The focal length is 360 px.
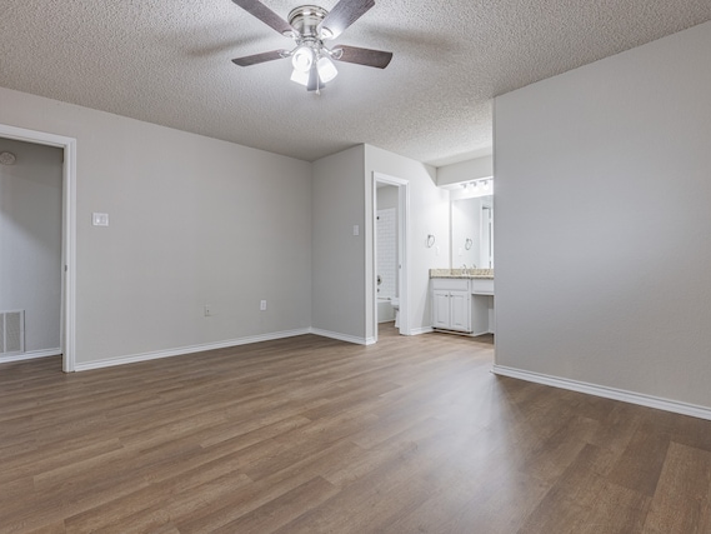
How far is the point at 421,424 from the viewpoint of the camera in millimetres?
2160

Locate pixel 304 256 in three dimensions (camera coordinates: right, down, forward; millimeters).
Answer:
(-728, -142, 5025)

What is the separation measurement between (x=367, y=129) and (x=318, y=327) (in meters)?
2.65

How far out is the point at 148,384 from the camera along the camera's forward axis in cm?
281

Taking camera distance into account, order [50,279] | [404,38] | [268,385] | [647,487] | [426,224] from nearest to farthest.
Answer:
[647,487] → [404,38] → [268,385] → [50,279] → [426,224]

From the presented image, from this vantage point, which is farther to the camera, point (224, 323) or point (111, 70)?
point (224, 323)

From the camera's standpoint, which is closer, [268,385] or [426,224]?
[268,385]

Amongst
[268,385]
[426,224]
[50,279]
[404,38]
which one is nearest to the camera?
[404,38]

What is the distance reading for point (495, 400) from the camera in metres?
2.55

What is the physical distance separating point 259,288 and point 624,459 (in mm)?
3764

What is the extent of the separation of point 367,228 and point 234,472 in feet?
10.4

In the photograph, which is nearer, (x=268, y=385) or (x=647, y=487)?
(x=647, y=487)

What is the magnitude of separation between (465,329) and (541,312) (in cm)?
196

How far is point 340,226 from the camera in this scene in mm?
4679

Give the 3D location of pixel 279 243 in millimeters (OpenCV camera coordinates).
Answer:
(-1020, -317, 4737)

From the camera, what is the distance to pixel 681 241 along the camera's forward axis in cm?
239

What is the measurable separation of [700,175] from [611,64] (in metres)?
0.97

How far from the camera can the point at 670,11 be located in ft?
7.17

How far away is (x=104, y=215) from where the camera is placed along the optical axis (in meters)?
3.31

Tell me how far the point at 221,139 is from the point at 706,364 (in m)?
4.63

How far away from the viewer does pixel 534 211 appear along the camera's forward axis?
301 centimetres

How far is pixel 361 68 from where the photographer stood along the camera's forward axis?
106 inches

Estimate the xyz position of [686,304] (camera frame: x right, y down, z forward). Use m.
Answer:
(2.08, 0.24, 2.38)
